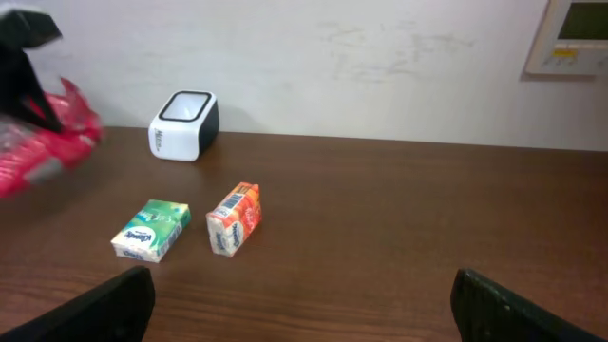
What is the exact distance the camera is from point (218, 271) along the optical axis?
1.037 feet

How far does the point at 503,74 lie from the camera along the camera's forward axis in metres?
0.54

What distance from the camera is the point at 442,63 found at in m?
0.54

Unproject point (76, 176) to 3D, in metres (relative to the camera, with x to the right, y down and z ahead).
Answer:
(-0.350, 0.010, 0.476)

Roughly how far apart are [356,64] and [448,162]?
24.0cm

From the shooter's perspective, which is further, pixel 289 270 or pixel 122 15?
pixel 122 15

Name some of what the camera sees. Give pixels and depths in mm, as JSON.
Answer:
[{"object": "packet", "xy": [43, 142], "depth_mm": 298}, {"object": "scanner", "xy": [182, 125], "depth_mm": 504}]

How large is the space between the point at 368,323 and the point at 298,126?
430 millimetres

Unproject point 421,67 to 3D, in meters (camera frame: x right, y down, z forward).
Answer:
(0.216, -0.183, 0.551)

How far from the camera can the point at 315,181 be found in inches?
18.67

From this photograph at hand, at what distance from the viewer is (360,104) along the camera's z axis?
1.955 feet

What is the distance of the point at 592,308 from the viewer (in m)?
0.28

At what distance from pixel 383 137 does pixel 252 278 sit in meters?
0.42

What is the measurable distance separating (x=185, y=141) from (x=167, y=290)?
0.898 ft

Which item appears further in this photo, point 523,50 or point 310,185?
point 523,50

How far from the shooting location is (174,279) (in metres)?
0.30

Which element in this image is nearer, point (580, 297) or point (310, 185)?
point (580, 297)

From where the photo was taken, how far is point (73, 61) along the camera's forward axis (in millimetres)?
610
